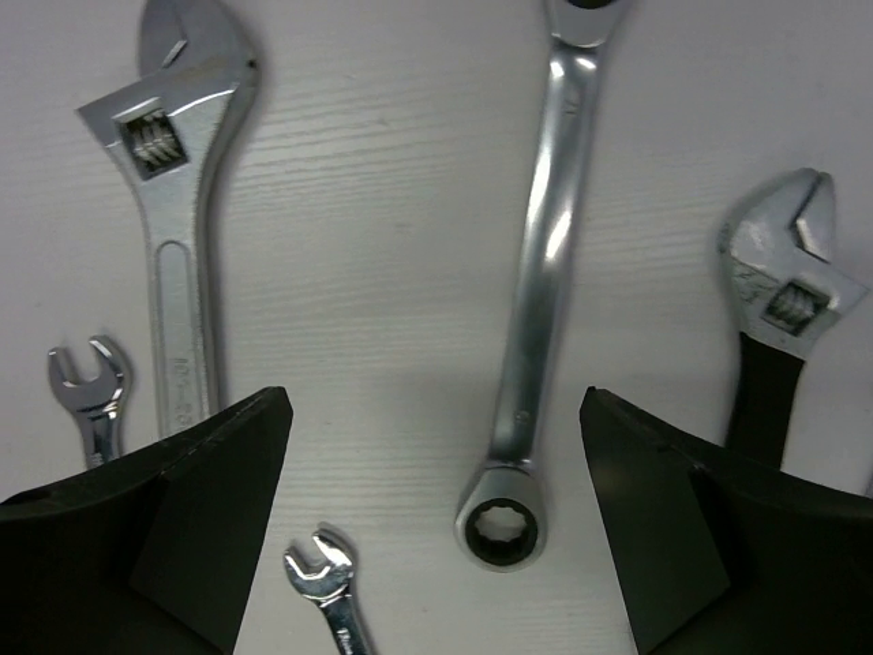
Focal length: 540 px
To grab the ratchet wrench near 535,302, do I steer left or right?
right

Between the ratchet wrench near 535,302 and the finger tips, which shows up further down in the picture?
the finger tips

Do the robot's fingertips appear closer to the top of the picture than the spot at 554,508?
yes

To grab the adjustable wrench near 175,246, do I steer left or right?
left

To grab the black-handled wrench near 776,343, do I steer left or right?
right

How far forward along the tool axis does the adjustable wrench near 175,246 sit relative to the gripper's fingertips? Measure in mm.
70

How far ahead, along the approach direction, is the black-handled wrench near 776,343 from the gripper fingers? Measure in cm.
3.7

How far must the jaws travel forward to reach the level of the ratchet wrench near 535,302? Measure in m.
0.052

